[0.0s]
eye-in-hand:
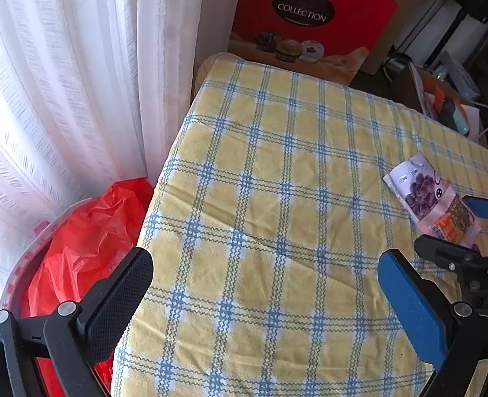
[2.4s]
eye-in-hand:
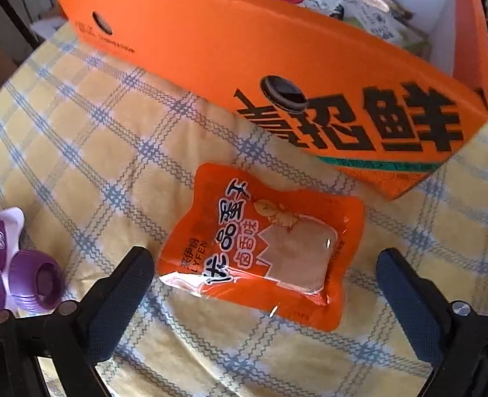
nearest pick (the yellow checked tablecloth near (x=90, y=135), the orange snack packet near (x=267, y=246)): The orange snack packet.
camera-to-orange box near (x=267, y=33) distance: 0.072 m.
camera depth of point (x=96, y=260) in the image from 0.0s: 0.234 m.
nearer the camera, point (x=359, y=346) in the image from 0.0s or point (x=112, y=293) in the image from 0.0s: Point (x=112, y=293) in the image from 0.0s.
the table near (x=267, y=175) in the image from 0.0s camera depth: 0.201 m.
